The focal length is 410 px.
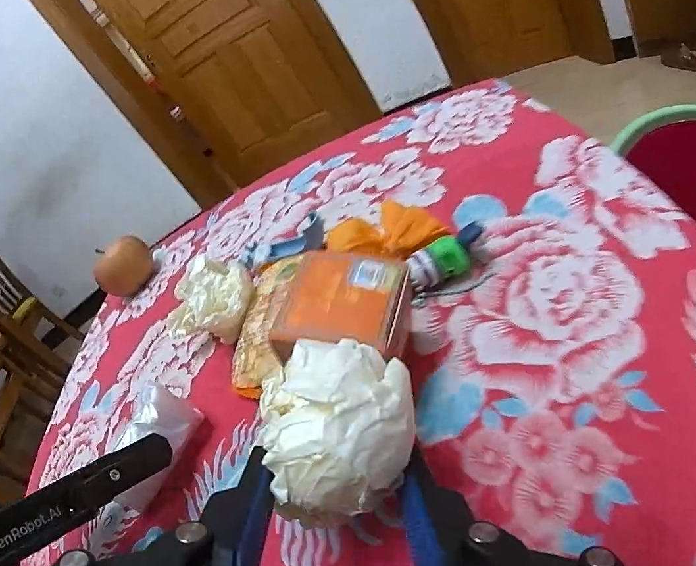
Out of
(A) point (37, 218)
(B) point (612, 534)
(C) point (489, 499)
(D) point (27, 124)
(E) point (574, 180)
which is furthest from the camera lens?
(A) point (37, 218)

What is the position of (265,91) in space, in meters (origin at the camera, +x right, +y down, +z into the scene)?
(-0.398, -0.980, 1.855)

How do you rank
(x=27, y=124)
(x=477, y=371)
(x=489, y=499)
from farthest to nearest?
(x=27, y=124) > (x=477, y=371) > (x=489, y=499)

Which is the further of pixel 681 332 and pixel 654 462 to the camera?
pixel 681 332

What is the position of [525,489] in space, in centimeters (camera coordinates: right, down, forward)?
(6.2, 6.8, 11.5)

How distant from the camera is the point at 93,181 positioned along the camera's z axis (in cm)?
170.7

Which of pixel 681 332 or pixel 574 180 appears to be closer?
pixel 681 332

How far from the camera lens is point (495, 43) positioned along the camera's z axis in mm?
1746

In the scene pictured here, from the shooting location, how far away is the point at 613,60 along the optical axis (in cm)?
155.7

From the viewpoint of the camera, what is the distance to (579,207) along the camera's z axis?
19.9 centimetres

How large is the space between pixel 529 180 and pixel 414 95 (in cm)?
169.6

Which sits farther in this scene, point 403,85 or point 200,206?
point 200,206

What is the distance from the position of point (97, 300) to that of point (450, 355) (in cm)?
250.4

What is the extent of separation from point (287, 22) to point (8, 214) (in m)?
1.781

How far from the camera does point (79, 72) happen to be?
1.359 metres

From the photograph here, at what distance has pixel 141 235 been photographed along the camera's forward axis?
194.8cm

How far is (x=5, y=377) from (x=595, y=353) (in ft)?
6.077

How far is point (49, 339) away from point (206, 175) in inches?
62.23

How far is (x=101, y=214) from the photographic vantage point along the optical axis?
1.825 metres

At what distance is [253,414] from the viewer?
0.650ft

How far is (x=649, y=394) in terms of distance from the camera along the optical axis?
115mm

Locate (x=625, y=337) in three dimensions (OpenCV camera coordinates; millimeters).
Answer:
(114, 17, 136)

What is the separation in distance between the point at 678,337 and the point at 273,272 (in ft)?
0.716
